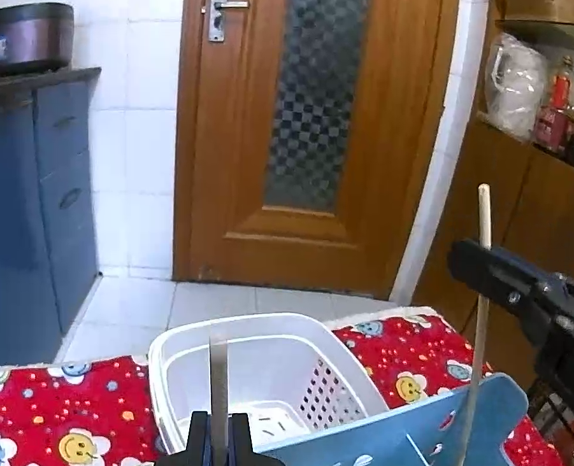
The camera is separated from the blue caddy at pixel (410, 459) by 0.16 meters.
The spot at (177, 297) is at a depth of 1.38 meters.
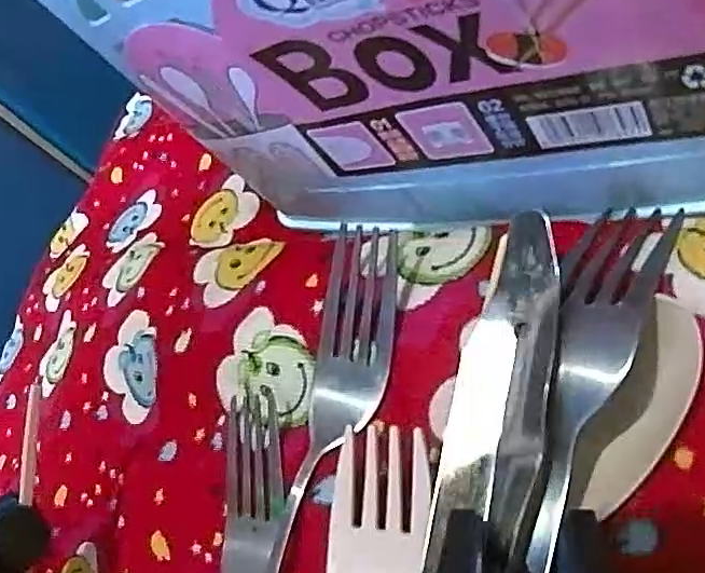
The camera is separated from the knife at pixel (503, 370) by 0.14 meters.
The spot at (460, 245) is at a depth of 0.17 meters.
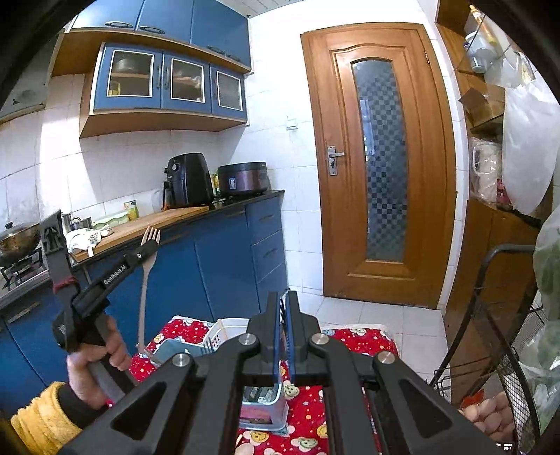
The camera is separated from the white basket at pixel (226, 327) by 0.42 meters.
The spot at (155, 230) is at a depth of 0.27 meters.
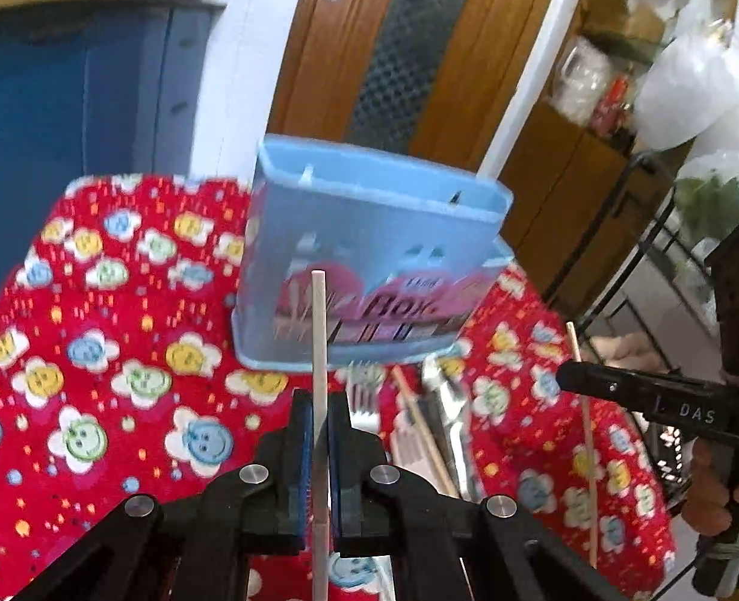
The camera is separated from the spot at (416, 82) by 1.22 meters.
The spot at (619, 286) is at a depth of 0.65 meters.
